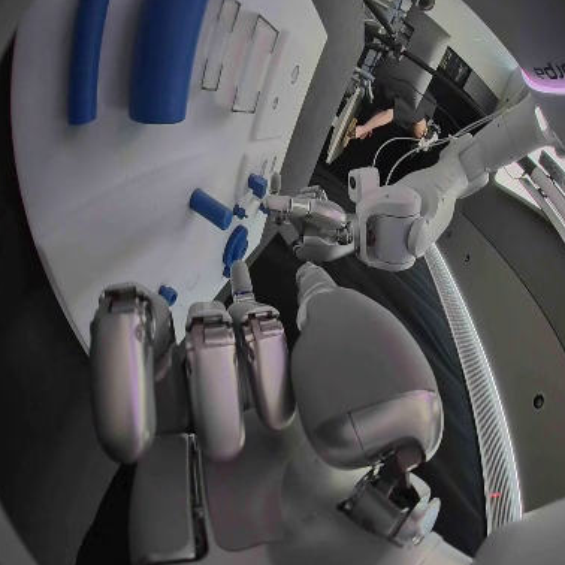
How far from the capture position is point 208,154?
0.166m

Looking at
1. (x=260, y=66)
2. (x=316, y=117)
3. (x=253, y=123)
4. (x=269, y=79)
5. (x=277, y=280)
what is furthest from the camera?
(x=277, y=280)

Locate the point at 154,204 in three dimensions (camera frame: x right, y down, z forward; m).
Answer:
(-0.090, -0.043, 0.122)

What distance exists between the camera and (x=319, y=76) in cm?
32.1

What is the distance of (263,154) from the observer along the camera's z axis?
26.6cm

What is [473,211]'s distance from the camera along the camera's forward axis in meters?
1.549

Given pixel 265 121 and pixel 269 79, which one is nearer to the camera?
pixel 269 79

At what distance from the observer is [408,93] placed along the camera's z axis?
974 millimetres

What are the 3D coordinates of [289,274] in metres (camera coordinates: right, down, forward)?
(0.032, -0.031, 0.933)

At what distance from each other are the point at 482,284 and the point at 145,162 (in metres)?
2.091

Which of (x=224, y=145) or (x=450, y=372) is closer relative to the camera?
(x=224, y=145)

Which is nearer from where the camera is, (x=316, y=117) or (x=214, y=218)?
(x=214, y=218)

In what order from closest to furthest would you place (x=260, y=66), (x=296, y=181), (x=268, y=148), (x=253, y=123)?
(x=260, y=66) < (x=253, y=123) < (x=268, y=148) < (x=296, y=181)

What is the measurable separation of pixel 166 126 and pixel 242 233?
8.41 inches

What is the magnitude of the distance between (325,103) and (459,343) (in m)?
1.618

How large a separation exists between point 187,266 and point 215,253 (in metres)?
0.085

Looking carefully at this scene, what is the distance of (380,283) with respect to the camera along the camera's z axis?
1.282 m

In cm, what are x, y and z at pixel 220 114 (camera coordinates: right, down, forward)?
(-5.8, -12.0, 15.2)

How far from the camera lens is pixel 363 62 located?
1.018 m

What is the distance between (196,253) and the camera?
20.6cm

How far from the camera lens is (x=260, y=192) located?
253 millimetres

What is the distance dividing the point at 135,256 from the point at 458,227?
274.2cm

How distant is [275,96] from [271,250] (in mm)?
783
